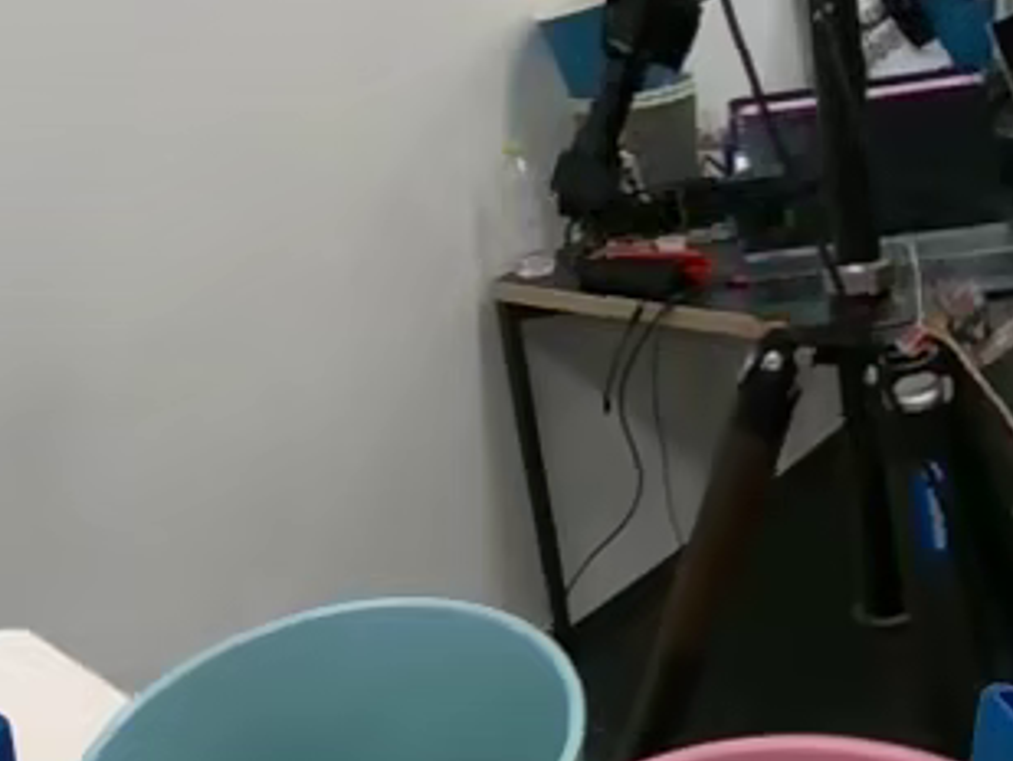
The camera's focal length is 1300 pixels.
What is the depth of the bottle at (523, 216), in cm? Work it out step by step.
Physical span ≈ 20.6 cm
Edge pixels: (515, 144), (530, 278)
Span in pixels = √((530 − 515)² + (278 − 144)²) = 135 px
Depth = focal length × physical span ÷ span in pixels = 1300 × 20.6 ÷ 135 = 198.4 cm
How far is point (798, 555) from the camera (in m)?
2.416
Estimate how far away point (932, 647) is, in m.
0.829
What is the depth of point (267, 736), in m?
0.477
